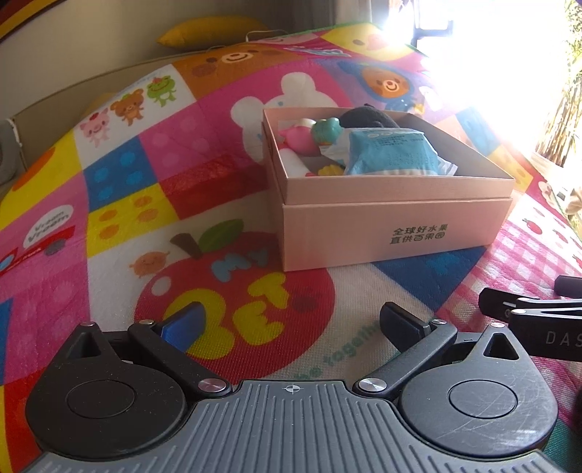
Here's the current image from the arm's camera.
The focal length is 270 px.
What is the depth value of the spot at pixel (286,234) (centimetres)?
It's about 16.3 cm away.

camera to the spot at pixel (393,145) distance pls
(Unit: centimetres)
Somewhere near 16.5 cm.

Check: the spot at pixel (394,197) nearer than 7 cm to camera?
No

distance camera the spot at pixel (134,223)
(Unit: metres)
Estimated at 0.236 m.

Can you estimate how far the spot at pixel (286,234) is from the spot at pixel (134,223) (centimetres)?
Somewhere around 16.9 cm.

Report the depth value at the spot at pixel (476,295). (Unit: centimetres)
16.3 cm or so.

